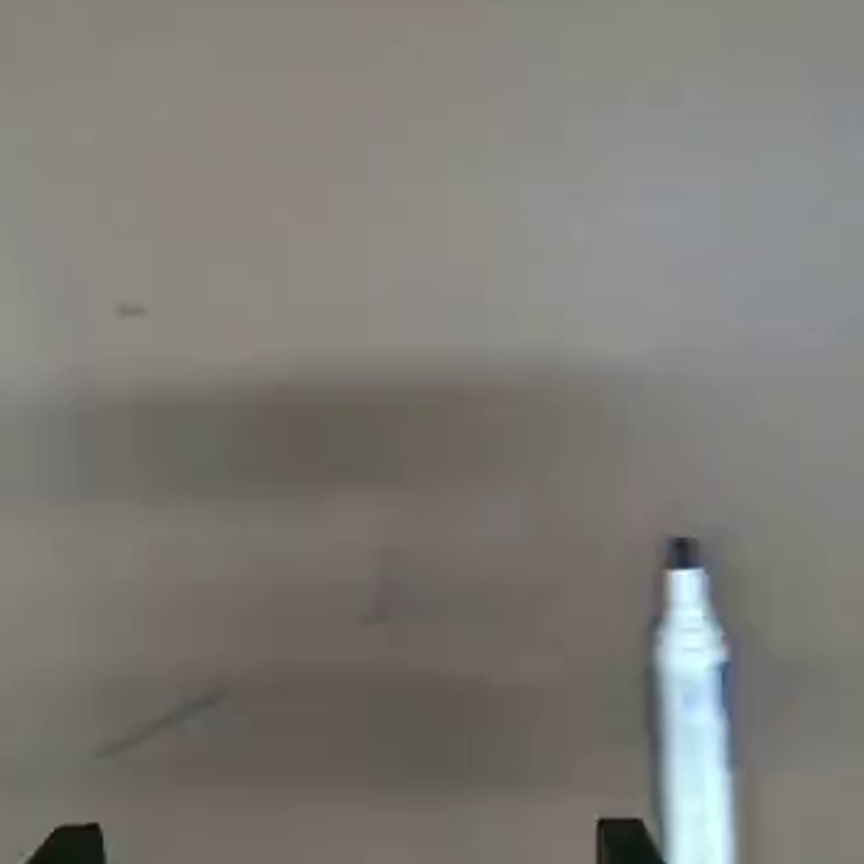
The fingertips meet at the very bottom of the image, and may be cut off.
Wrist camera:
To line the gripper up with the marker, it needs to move 78mm right.
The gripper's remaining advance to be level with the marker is 79mm.
